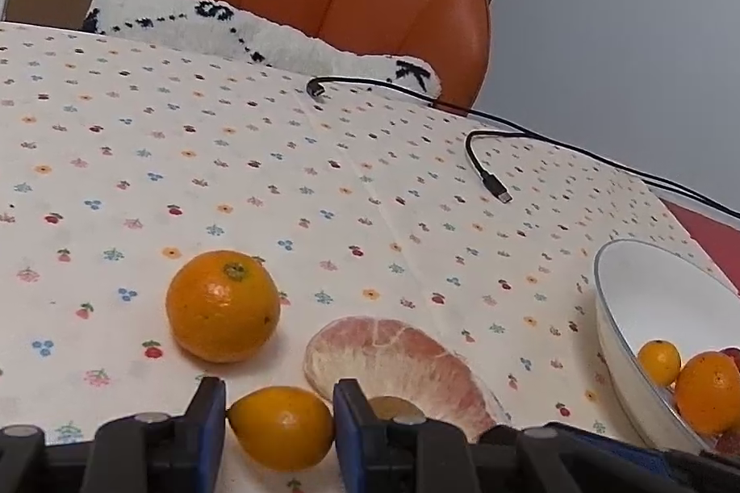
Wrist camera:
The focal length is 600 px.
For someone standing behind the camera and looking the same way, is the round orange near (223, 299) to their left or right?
Left.
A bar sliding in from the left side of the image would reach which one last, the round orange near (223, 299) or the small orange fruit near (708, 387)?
The small orange fruit.
